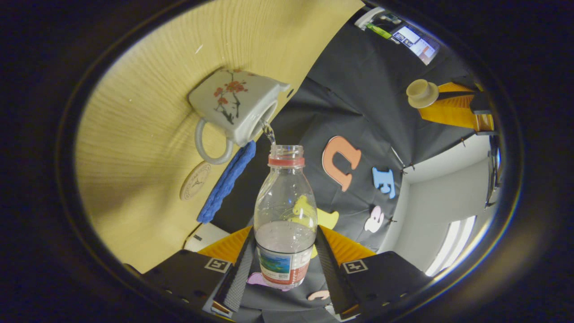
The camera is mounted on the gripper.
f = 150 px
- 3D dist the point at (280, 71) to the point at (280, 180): 26.8 cm.
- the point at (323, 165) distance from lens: 85.1 cm.
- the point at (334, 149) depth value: 91.5 cm.
